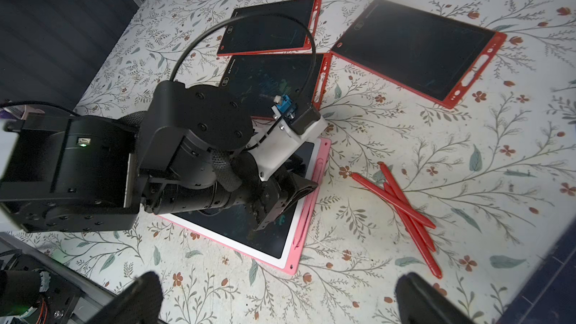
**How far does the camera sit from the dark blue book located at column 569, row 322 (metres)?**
Depth: 0.217 metres.

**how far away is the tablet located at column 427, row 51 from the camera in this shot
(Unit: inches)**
15.2 inches.

